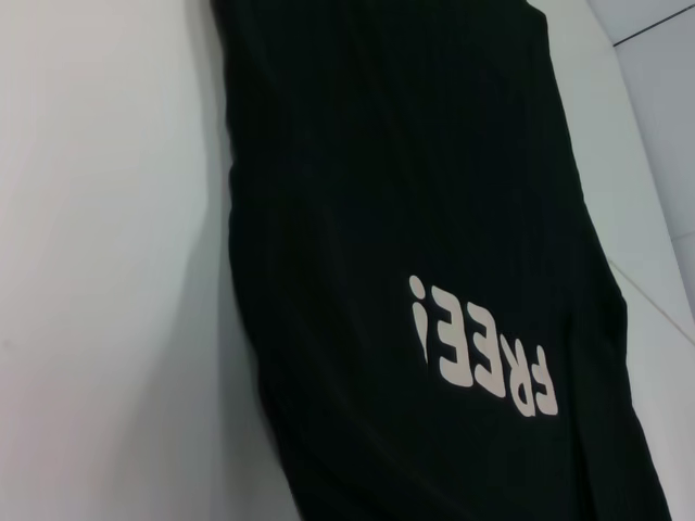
[request] Report the depth value at pixel column 545, row 435.
[reply] 41.6 cm.
[request] Estimate how far from the lens pixel column 482, row 444 is.
[reply] 34.9 cm.
[request] If I drew a straight line from pixel column 685, row 274 to pixel column 45, row 460, how long would it be?
[reply] 100.7 cm.
[request] the depth at pixel column 62, row 70?
[reply] 21.4 cm.
